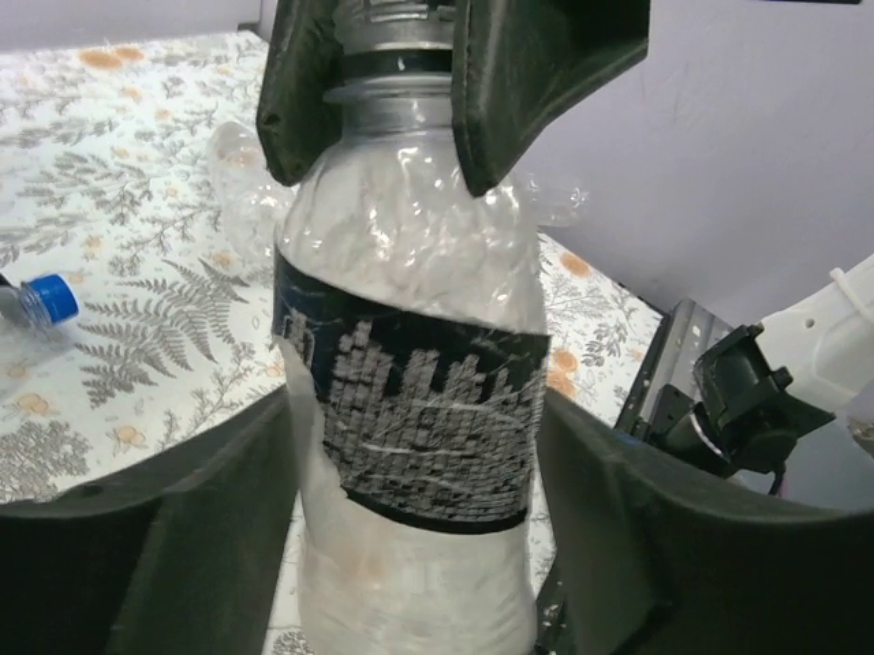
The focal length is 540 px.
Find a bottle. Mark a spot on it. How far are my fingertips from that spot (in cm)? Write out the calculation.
Where the fingertips would meet: pixel (421, 397), depth ~ 14.9 cm
Bottle: pixel (411, 317), depth ~ 8.5 cm
Ahead = object depth - fingertip depth = 8.5 - 14.9 = -6.4 cm
Right of the fingertips ~ -0.1 cm
Down from the fingertips ~ -2.0 cm
Straight-line distance = sqrt(ahead**2 + right**2 + down**2) = sqrt((-6.4)**2 + (-0.1)**2 + (-2.0)**2) = 6.7 cm
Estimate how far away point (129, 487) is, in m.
0.076
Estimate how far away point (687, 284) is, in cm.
68.5
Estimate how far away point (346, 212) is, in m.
0.087
